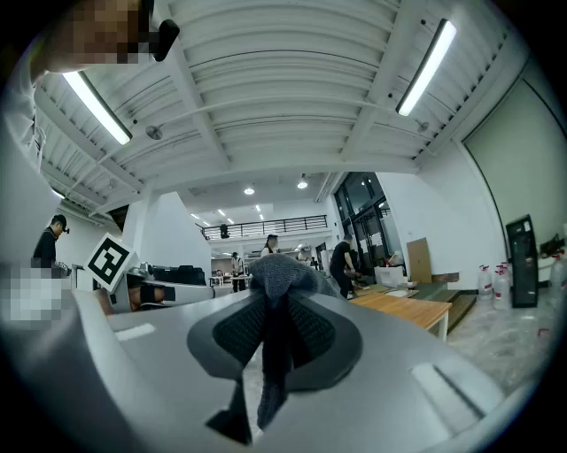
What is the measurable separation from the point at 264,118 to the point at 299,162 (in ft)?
2.709

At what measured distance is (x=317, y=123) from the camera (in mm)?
1506

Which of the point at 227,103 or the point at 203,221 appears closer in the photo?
the point at 227,103

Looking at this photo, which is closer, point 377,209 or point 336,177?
point 377,209

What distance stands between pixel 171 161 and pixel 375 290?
4950 mm

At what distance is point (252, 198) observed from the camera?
770.2 centimetres

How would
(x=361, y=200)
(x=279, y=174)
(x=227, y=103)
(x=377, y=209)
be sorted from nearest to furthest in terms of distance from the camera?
(x=227, y=103), (x=279, y=174), (x=377, y=209), (x=361, y=200)

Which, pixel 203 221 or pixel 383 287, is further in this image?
pixel 203 221

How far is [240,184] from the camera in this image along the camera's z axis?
746.9cm

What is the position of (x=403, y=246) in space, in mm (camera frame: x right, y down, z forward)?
(3311, 618, 2802)

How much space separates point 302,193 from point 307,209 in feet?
3.456

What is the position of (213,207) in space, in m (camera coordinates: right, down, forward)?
(-4.050, -0.980, 7.686)

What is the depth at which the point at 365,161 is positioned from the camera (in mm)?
1999

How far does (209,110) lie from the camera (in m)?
1.090

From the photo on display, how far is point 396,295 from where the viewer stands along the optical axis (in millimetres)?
2012

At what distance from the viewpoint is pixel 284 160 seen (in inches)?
76.85

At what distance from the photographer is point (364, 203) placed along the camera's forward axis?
4.894m

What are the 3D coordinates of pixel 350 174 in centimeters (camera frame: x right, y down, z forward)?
(332.5, -230.5, 568.1)

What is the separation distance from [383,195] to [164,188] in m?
5.691

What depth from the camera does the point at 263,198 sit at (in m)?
7.707

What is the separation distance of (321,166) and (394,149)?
1.593m

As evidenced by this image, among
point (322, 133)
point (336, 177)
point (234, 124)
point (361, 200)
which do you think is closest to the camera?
point (234, 124)

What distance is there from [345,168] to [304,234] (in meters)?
5.776
